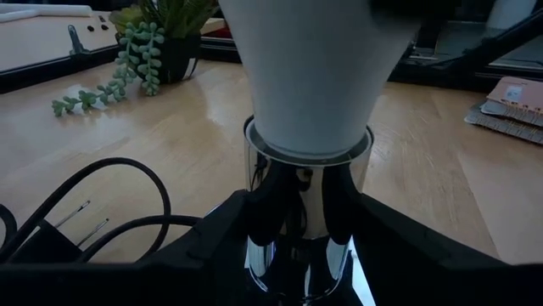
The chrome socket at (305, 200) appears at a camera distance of 8.4 cm.
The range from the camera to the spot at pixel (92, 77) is 36.2 cm.
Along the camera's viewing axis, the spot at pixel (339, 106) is 7.0 cm out.
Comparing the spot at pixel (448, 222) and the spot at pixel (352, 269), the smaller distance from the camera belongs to the spot at pixel (352, 269).
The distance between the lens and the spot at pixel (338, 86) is 6.5 cm.
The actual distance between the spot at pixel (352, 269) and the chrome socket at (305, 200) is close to 5.4 cm.
